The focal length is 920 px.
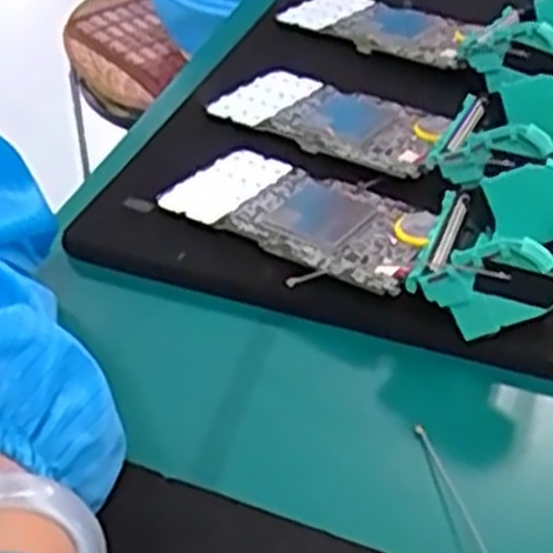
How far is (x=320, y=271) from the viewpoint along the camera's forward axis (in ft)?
1.291

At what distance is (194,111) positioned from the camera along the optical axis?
51.7cm

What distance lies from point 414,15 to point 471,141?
21.2 cm

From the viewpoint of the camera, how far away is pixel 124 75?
1090 millimetres

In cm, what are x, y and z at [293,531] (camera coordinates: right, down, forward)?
(0.6, 8.6, 30.7)

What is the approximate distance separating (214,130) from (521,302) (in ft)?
0.705

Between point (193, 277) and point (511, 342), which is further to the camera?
point (193, 277)

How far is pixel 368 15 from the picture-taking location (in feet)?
1.989

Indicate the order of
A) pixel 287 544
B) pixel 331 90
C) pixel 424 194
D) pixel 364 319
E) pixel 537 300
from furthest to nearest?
1. pixel 331 90
2. pixel 424 194
3. pixel 364 319
4. pixel 537 300
5. pixel 287 544

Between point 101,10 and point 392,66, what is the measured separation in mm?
735

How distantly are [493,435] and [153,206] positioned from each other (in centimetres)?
19.4

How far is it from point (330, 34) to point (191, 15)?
0.447 m

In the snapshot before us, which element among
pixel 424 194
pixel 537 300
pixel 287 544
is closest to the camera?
pixel 287 544

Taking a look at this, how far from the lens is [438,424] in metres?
0.358

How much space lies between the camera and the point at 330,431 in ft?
1.189

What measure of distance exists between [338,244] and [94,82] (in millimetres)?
793

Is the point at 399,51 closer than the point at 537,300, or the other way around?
the point at 537,300

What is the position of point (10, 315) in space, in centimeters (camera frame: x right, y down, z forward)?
(-7.5, 1.2, 26.9)

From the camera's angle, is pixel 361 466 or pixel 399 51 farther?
pixel 399 51

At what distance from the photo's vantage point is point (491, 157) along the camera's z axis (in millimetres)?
417

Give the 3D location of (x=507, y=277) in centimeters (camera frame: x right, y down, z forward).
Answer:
(8.9, 0.0, 34.8)

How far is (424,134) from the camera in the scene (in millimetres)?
474

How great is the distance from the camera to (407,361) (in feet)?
1.246
